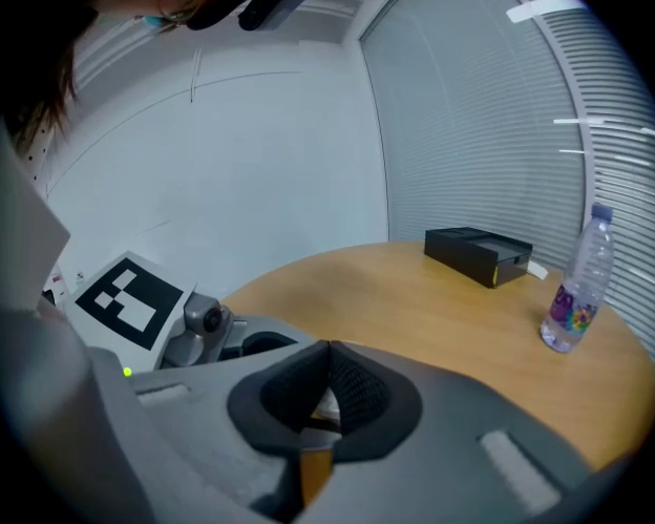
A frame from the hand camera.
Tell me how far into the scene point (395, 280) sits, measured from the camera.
That's 349 millimetres.
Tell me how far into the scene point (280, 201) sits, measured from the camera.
That's 1095 millimetres.
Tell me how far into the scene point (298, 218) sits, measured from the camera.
That's 1160 millimetres.
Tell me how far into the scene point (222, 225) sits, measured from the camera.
That's 1041 millimetres.
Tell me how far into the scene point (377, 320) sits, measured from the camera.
That's 238 millimetres.
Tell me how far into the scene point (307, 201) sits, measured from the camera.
That's 1138 millimetres.
